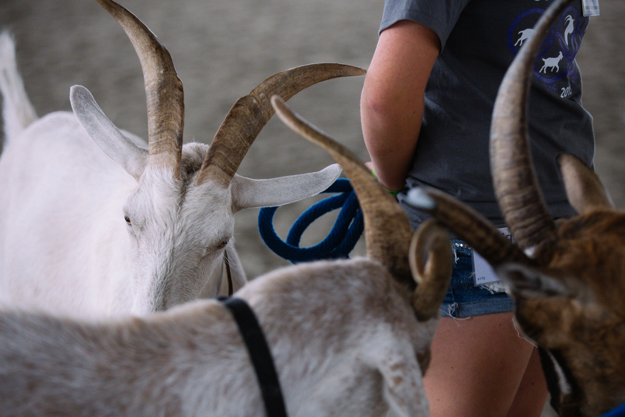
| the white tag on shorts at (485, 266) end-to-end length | 0.107 m |
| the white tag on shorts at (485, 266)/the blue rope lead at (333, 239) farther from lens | the blue rope lead |
